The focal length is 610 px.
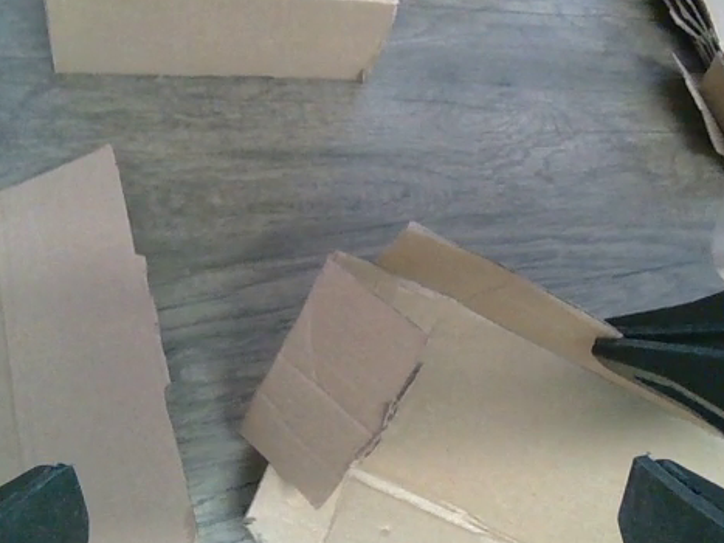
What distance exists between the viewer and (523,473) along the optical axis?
261 millimetres

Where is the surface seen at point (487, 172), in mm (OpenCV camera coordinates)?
(80, -63, 389)

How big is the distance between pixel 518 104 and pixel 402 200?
0.456ft

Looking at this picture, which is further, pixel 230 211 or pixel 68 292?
pixel 230 211

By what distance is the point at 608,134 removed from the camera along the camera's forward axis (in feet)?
1.475

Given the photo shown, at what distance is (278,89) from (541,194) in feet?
0.590

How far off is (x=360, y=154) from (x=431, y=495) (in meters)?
0.194

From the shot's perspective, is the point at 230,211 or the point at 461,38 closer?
the point at 230,211

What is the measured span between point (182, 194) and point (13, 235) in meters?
0.080

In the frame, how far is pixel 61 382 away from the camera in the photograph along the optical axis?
0.234 m

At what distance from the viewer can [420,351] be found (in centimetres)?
20.1

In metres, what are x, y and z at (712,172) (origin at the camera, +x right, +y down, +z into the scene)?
(0.270, -0.076, 0.470)

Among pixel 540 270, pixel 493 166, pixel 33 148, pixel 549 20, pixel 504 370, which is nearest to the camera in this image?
pixel 504 370

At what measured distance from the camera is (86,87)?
0.318 m

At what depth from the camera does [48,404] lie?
0.232 metres

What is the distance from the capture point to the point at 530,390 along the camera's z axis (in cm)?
24.0

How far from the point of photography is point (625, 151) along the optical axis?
44.7 centimetres

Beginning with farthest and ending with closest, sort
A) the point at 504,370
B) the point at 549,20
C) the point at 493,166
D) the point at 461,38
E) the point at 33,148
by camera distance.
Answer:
the point at 549,20 → the point at 461,38 → the point at 493,166 → the point at 33,148 → the point at 504,370

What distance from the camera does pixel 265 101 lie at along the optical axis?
355 millimetres

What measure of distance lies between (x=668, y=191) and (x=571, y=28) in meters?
0.160

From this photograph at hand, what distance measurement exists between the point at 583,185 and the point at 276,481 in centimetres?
28.8

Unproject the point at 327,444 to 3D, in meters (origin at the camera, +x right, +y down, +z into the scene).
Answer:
(-0.013, 0.065, 0.226)

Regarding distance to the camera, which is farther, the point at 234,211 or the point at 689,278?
the point at 689,278
